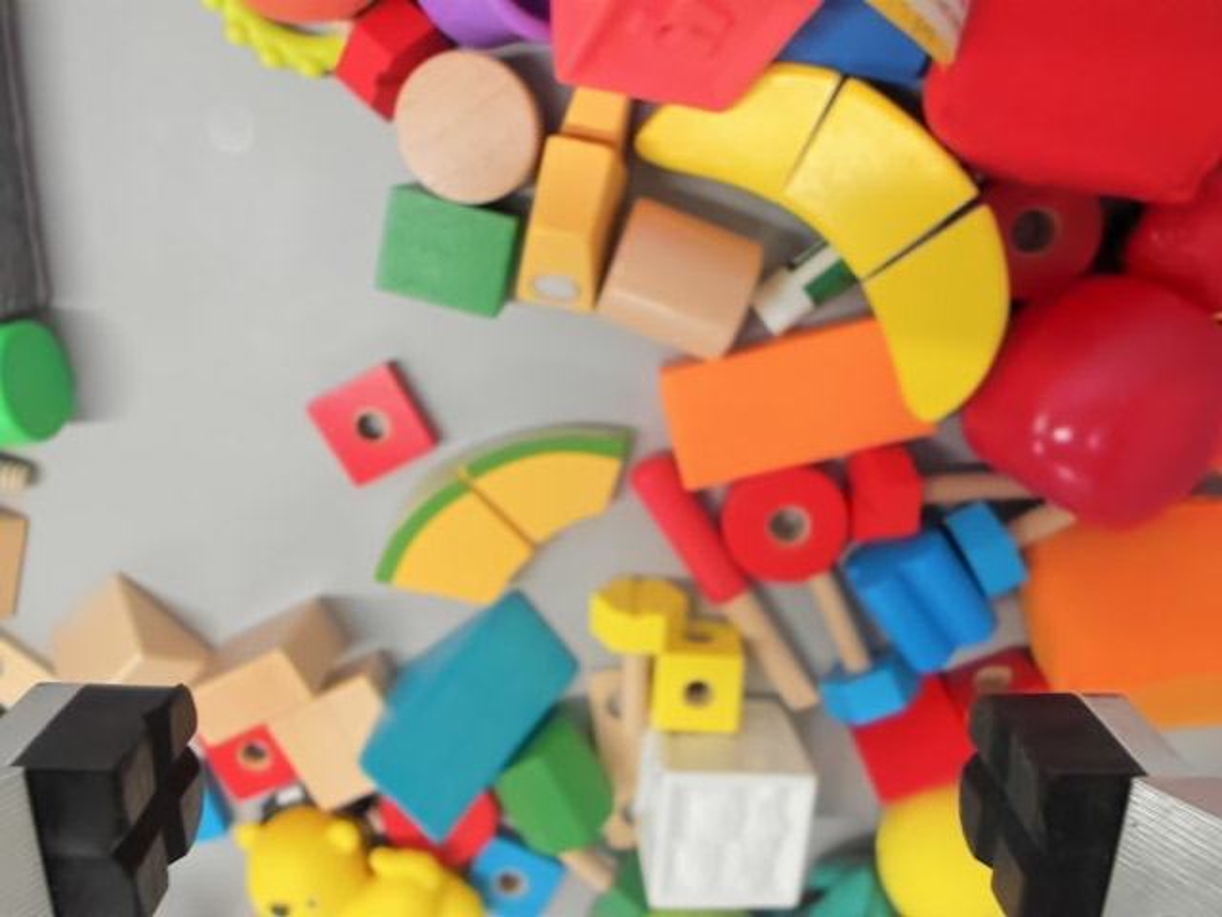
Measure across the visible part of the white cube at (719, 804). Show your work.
Real span: about 6.7 cm
Opposite edges: (636, 804), (814, 804)
Span in the image = 814 - 636 = 178 px
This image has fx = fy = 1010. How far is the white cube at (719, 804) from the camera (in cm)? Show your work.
Depth = focal length * real span / span in the image = 1010 * 6.7 / 178 = 38.0 cm
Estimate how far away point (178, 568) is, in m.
0.374
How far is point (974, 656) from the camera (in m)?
0.393
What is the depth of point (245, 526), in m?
0.370
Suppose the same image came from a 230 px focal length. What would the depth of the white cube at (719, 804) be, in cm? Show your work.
Depth = focal length * real span / span in the image = 230 * 6.7 / 178 = 8.7 cm
